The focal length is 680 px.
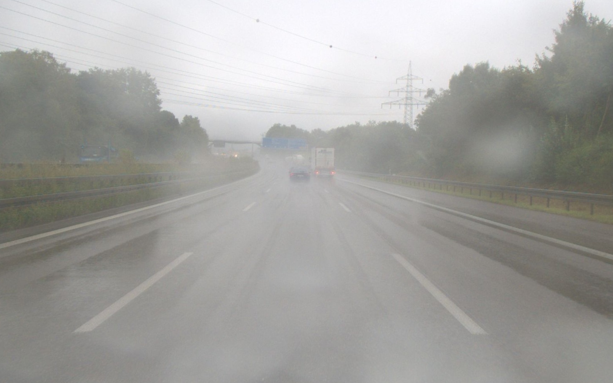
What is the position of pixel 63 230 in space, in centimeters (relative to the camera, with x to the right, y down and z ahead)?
(-578, 88, 1635)

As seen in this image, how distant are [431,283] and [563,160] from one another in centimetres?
3090

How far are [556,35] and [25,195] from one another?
44853 millimetres

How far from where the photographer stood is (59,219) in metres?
18.8

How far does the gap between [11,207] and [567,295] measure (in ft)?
41.4

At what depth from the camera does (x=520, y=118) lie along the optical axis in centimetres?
4902

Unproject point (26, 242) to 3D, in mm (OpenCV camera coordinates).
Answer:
(-5612, 971, 13811)

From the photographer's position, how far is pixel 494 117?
5765cm

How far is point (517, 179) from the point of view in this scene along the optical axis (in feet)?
145

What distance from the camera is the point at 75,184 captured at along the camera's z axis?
21.3 metres

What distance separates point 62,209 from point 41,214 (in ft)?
5.55

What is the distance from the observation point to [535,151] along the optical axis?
4387cm

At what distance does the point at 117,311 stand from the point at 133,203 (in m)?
20.1

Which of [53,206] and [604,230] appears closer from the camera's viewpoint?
[53,206]

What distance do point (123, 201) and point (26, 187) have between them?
8135 mm

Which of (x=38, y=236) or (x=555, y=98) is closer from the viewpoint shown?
(x=38, y=236)

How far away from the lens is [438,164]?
214 feet

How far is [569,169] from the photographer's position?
35.7m

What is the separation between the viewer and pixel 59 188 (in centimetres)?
1982

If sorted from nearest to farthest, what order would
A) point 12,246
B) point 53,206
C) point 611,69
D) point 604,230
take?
point 12,246 → point 53,206 → point 604,230 → point 611,69

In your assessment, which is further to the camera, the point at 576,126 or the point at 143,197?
the point at 576,126

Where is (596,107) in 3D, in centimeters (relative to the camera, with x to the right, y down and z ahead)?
(1704, -473, 3931)

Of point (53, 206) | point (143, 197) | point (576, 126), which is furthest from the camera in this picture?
point (576, 126)
